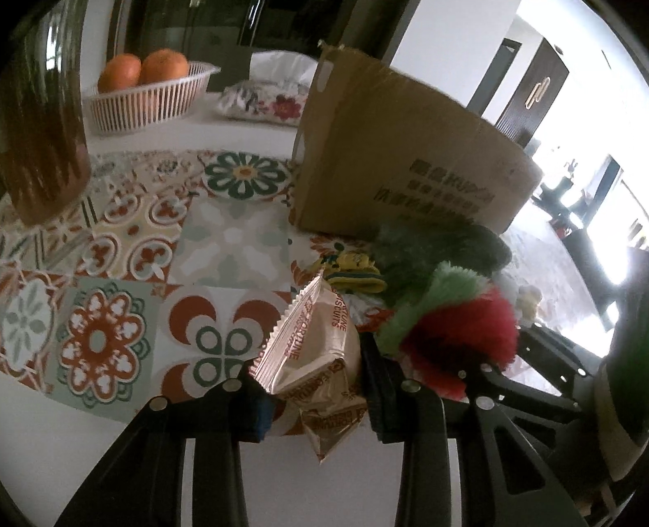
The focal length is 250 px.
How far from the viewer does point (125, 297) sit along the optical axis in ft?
0.447

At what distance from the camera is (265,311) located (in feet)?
0.550

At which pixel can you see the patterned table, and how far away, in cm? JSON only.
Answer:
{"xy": [225, 242], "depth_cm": 19.2}

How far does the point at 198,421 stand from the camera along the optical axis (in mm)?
60

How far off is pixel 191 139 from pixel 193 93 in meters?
0.119

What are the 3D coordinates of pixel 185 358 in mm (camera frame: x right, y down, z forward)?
(-85, 57, 130)

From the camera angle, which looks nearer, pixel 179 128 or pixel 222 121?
pixel 179 128

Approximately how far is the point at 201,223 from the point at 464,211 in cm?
24.1

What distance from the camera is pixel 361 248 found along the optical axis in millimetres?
235

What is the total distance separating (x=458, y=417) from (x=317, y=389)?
5.2 cm

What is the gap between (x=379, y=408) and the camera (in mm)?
69

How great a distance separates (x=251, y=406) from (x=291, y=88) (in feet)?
1.412

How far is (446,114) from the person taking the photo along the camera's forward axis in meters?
0.137

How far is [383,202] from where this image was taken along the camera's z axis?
0.656 ft

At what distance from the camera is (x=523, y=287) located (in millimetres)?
182

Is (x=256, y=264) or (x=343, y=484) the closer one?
(x=343, y=484)

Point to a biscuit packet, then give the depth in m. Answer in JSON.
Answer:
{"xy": [314, 349], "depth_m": 0.085}

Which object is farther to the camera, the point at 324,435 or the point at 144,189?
the point at 144,189

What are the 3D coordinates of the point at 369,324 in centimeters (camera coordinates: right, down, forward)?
(3.4, 4.6, 18.6)
